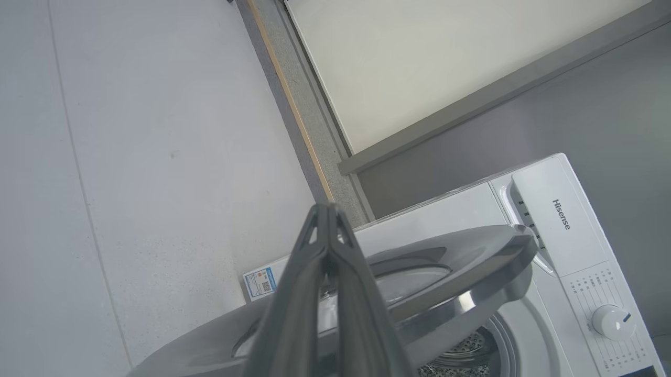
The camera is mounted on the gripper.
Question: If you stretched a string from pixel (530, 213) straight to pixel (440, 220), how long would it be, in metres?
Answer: Straight line: 0.165 metres.

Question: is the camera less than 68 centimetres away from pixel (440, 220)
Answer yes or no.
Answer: yes

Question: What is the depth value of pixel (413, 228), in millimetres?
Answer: Approximately 523 millimetres.

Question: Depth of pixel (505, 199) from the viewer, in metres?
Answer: Looks like 0.494 metres.

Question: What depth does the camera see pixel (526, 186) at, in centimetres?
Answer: Maybe 48.9 centimetres.

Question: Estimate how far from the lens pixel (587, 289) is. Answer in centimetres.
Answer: About 44.2 centimetres.

